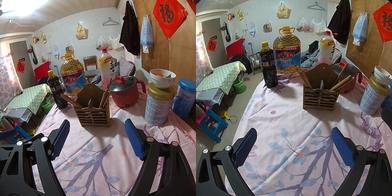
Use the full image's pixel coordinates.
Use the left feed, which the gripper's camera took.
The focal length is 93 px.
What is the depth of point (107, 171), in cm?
24.0
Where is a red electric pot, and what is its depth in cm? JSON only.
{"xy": [125, 92], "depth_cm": 43.6}
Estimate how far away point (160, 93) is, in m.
0.292
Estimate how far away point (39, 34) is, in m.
2.023
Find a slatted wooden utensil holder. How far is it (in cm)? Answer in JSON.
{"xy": [93, 112], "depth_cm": 38.8}
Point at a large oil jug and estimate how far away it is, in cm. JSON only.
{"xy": [73, 77], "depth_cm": 57.9}
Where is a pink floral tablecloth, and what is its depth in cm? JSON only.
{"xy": [94, 150], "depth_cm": 32.4}
